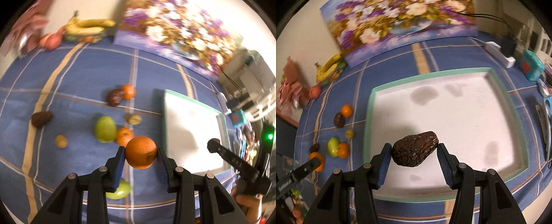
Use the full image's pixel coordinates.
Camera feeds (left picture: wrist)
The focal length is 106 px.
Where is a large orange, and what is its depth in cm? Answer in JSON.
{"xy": [140, 154], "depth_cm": 9.9}
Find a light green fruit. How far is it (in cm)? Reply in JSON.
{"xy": [120, 191], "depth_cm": 13.7}
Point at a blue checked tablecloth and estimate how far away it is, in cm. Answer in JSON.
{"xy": [82, 74], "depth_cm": 23.1}
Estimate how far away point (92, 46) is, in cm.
29.0
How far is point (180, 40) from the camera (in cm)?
32.2
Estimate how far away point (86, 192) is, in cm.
13.9
